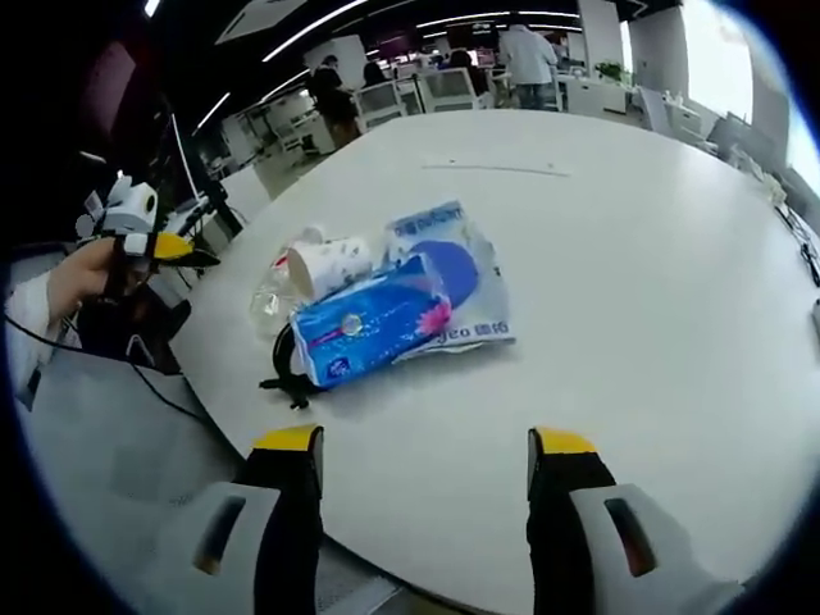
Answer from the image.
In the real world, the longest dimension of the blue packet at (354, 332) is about 13.7 centimetres.
